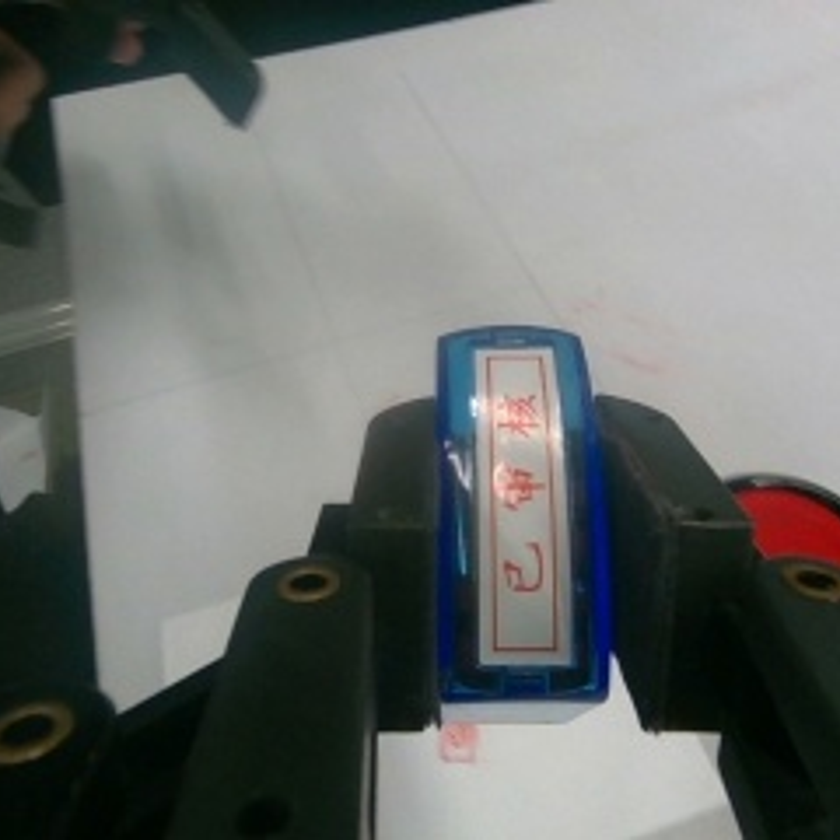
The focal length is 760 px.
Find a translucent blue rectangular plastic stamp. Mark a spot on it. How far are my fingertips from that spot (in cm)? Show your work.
Where the fingertips would meet: pixel (506, 463), depth ≈ 11.2 cm
Translucent blue rectangular plastic stamp: pixel (523, 523), depth ≈ 8.5 cm
Forward = object depth − fingertip depth = 8.5 − 11.2 = -2.7 cm
Right of the fingertips ≈ 0.0 cm
Down from the fingertips ≈ 0.5 cm
Distance = √(forward² + right² + down²) = √((-2.7)² + 0.0² + 0.5²) = 2.7 cm
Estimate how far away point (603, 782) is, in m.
0.21
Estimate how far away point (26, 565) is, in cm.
29.5
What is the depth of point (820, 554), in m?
0.24
